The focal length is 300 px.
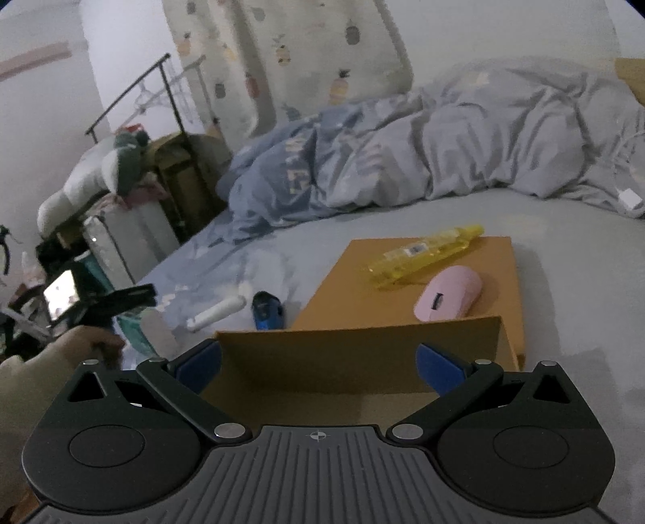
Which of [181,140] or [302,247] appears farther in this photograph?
[181,140]

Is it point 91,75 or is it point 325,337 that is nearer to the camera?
point 325,337

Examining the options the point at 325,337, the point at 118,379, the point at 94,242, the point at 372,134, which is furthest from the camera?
the point at 94,242

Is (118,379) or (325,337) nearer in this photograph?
(118,379)

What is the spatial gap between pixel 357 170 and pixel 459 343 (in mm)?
604

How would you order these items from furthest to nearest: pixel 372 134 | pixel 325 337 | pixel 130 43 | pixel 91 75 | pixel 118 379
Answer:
1. pixel 91 75
2. pixel 130 43
3. pixel 372 134
4. pixel 325 337
5. pixel 118 379

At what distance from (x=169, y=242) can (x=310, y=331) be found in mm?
1278

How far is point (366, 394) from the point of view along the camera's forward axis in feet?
1.052

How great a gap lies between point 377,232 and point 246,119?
1055 millimetres

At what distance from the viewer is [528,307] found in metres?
0.347

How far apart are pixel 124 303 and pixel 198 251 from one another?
0.668 metres

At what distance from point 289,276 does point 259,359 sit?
0.307 metres

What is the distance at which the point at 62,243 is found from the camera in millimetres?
1225

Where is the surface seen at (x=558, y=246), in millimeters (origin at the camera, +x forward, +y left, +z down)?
(422, -428, -38)

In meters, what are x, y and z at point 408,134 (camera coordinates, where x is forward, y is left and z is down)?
(0.752, -0.242, -0.360)

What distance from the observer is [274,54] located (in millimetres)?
1134

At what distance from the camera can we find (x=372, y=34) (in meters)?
0.946

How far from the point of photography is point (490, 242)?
426mm

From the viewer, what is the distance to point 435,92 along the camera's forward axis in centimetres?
91.6

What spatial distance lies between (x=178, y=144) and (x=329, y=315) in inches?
56.66

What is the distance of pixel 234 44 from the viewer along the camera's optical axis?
1.133 meters

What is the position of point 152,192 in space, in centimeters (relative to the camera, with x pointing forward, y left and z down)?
(122.1, 76.4, -34.2)

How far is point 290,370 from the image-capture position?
0.323 meters
